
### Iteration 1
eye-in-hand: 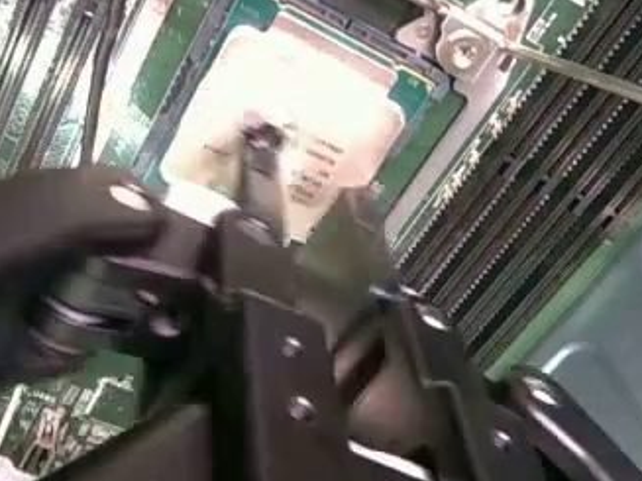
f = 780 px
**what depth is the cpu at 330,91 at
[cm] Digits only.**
16.0

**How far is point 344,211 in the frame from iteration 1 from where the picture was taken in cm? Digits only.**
15.2

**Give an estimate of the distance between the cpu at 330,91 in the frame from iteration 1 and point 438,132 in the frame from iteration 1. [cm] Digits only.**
3.0


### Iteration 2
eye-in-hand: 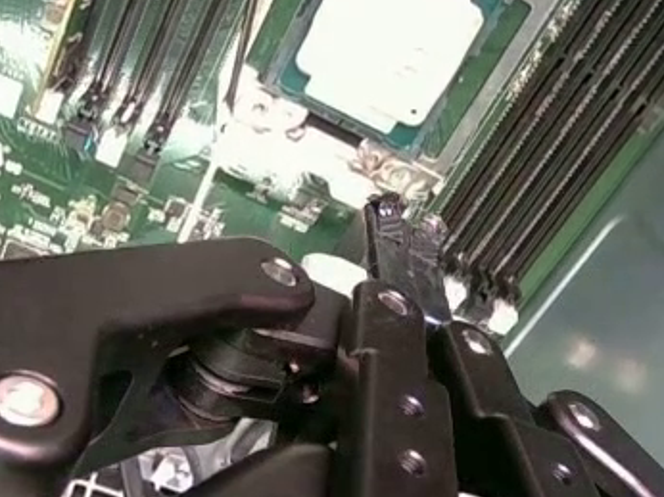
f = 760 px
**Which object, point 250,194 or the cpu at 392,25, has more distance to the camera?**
point 250,194

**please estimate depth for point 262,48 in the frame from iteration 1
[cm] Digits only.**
15.4


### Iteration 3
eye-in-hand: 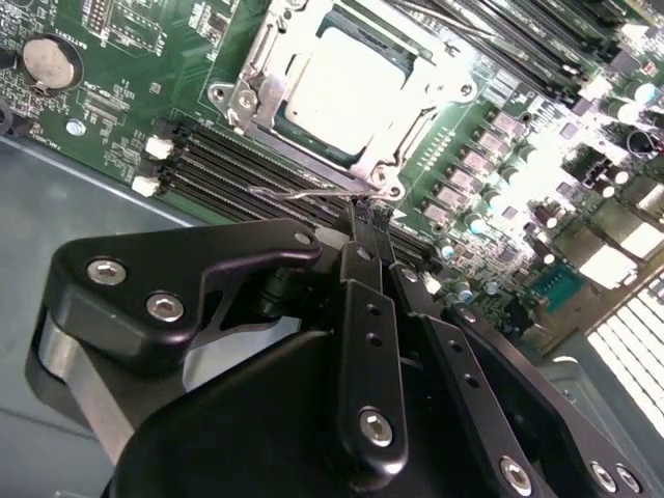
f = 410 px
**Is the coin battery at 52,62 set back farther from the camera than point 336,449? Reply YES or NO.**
YES

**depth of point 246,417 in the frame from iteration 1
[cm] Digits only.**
7.9


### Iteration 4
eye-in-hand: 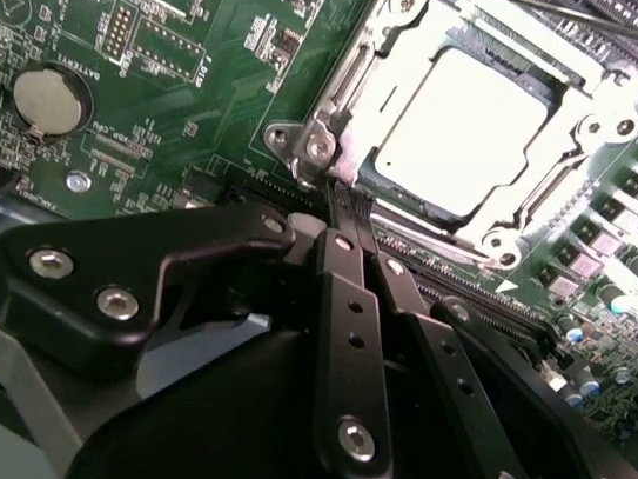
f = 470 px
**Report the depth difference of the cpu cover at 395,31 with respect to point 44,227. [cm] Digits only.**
5.0

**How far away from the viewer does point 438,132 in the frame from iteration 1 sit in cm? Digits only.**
17.6

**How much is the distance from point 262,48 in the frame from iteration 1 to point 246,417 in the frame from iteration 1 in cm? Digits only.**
9.4

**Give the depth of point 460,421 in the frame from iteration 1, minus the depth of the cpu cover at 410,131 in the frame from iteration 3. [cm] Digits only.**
-8.5

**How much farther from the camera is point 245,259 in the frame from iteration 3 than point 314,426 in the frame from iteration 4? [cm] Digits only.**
3.1

